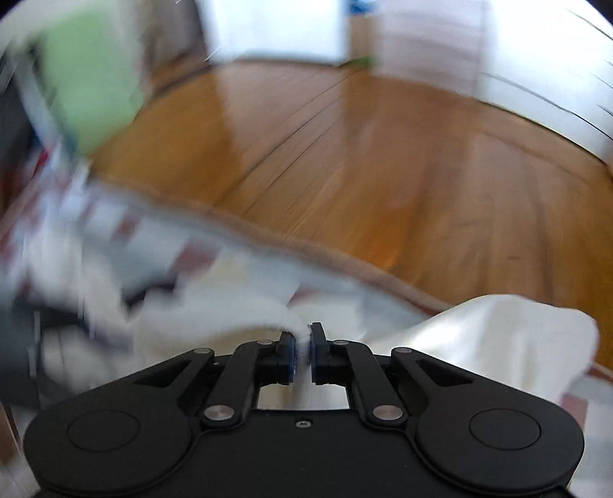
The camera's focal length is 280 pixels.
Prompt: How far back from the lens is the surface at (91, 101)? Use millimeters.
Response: About 722 millimeters

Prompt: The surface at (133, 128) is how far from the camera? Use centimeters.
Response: About 76.4 centimeters

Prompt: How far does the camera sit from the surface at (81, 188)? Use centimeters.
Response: About 55.6 centimeters

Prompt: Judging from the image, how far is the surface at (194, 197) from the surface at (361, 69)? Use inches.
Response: About 35.5 inches

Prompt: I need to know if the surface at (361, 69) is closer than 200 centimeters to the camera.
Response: Yes

